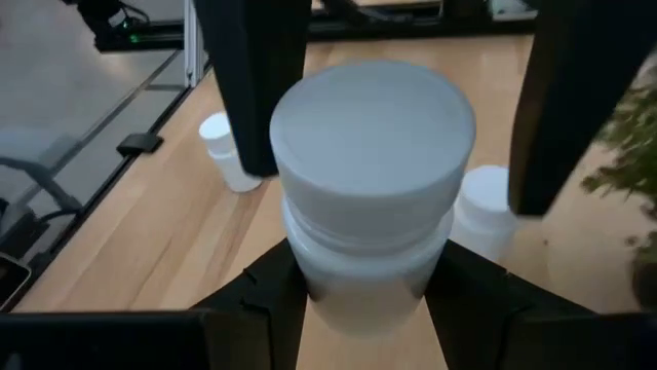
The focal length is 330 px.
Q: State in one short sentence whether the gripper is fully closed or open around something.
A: The gripper is open around a white bottle.
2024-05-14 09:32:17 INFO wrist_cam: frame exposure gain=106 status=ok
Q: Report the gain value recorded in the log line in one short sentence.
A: The recorded gain is 106.
Q: Tell me how far into the scene the point at [4, 224] sits, measured from the camera.
A: 11.7 inches.
Q: depth of the point at [239, 33]
A: 2.3 inches.
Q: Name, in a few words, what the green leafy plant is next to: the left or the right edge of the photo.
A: The right edge
Q: Find the depth of the cap at pixel [374, 139].
A: 2.2 inches.
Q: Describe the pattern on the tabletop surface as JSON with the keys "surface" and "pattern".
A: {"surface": "tabletop", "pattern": "wood grain"}
